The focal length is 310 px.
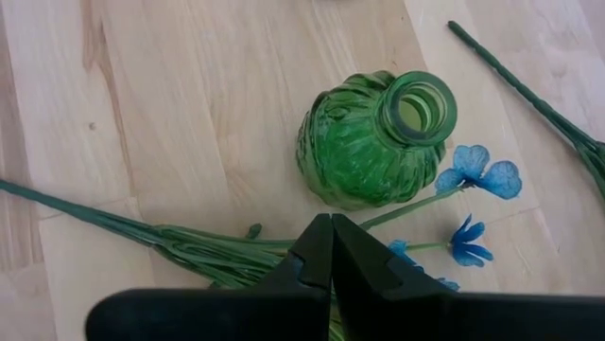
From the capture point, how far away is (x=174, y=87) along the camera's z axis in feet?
0.568

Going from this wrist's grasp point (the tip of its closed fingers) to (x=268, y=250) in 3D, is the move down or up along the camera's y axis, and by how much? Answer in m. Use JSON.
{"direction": "down", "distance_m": 0.021}

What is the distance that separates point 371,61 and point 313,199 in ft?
0.318

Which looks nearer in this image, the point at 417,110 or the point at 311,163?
the point at 417,110

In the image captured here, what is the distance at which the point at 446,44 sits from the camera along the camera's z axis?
0.681 ft

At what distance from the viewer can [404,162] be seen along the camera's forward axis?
0.392ft

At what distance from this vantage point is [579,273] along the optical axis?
194 millimetres

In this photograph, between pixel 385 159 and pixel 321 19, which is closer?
pixel 385 159

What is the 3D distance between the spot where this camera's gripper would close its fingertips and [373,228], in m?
0.076

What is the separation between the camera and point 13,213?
0.490ft

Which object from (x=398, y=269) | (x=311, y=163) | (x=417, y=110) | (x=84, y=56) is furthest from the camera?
(x=84, y=56)

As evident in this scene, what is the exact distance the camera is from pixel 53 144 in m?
0.158

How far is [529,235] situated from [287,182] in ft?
0.518

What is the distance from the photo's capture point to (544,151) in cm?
20.6

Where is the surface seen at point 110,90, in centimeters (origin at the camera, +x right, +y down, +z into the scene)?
(-10.7, -4.5, 16.7)

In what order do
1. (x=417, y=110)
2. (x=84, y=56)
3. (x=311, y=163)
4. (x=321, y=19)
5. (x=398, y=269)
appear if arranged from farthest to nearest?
1. (x=321, y=19)
2. (x=84, y=56)
3. (x=311, y=163)
4. (x=417, y=110)
5. (x=398, y=269)

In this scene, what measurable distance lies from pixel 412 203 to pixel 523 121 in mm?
102

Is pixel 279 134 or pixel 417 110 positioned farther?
pixel 279 134

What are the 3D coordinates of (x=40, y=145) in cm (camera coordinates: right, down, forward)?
(-13.7, -1.4, 15.7)

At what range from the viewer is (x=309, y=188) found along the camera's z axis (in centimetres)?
17.5

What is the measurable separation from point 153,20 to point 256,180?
11.2 centimetres

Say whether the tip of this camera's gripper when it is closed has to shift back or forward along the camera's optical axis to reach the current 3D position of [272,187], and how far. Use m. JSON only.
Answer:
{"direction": "forward", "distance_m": 0.063}

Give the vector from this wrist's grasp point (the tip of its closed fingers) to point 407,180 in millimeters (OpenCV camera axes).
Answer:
(32, -15, 15)

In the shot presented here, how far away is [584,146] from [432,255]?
5.27 inches

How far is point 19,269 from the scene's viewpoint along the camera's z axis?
5.75 inches

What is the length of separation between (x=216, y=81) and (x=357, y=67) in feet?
0.287

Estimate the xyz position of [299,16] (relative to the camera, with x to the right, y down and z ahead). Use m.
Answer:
(-0.003, -0.099, 0.194)
